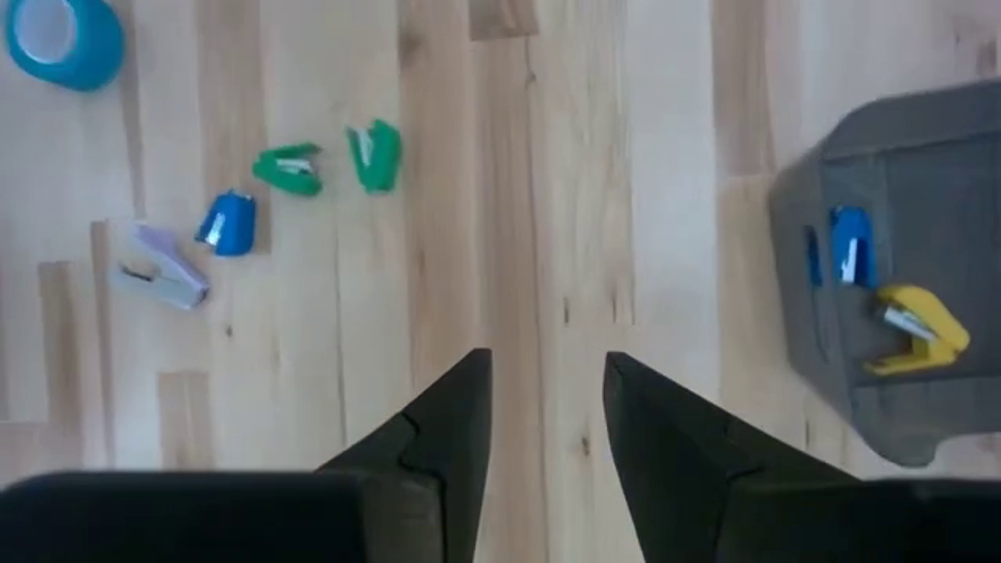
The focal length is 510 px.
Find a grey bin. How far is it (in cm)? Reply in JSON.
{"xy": [904, 163], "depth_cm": 25.5}
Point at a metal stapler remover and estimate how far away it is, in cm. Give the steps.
Pixel: (175, 283)
Edges: (154, 295), (174, 241)
Apparent size = √((174 − 154)² + (295 − 241)²) = 58 px
True size ≈ 3.6 cm
Distance from the camera = focal length × true size ÷ apparent size = 510 × 3.6 ÷ 58 = 31.7 cm
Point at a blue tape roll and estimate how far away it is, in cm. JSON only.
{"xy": [64, 32], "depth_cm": 30.9}
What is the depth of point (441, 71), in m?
0.295
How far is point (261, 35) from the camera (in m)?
0.312
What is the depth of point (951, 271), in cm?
25.3
